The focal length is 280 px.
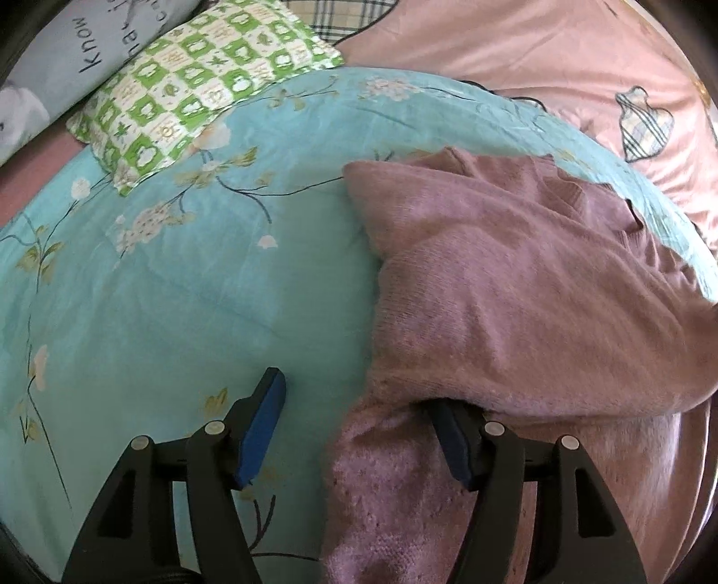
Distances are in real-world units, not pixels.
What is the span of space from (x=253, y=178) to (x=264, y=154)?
37 millimetres

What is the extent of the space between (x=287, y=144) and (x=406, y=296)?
0.204 m

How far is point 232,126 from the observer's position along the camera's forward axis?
0.242m

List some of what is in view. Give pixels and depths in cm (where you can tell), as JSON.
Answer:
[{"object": "turquoise floral bedspread", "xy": [179, 279], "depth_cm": 15.0}, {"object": "mauve knitted sweater", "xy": [516, 292], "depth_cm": 11.6}, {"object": "pink quilt", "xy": [561, 59]}, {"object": "green-and-white checked pillow", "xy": [197, 86], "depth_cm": 21.5}, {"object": "grey printed pillow", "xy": [67, 59]}]

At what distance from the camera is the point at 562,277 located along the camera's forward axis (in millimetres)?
123

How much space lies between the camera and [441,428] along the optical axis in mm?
87

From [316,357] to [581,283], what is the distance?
0.155 metres

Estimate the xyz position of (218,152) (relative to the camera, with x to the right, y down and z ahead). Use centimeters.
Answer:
(-13.9, -15.0, 22.7)

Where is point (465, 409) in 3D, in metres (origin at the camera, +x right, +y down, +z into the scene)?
(0.038, 0.038, 0.086)

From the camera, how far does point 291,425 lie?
110 millimetres

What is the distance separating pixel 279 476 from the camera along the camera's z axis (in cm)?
9.7

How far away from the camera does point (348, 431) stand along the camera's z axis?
9.4 centimetres

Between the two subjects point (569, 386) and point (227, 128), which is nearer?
point (569, 386)

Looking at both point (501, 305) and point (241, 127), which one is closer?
point (501, 305)

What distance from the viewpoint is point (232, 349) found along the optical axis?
5.10 inches

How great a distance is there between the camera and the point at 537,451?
0.210 feet

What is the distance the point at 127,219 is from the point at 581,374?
34.3 cm

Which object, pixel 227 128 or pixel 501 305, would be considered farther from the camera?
pixel 227 128
